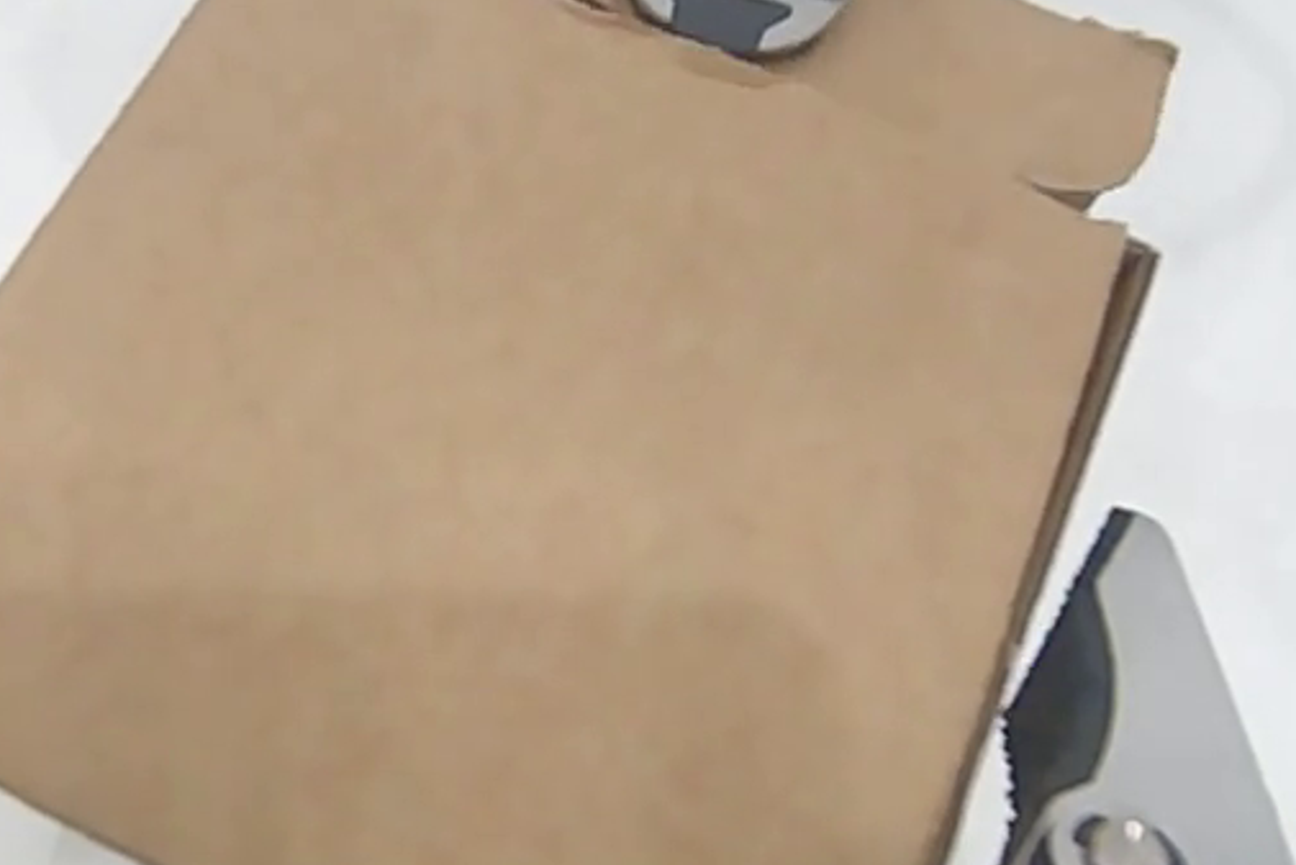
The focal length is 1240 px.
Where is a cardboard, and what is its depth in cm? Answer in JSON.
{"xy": [283, 501], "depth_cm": 9.6}
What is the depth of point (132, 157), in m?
0.109
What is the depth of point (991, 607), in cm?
10.1
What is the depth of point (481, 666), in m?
0.097
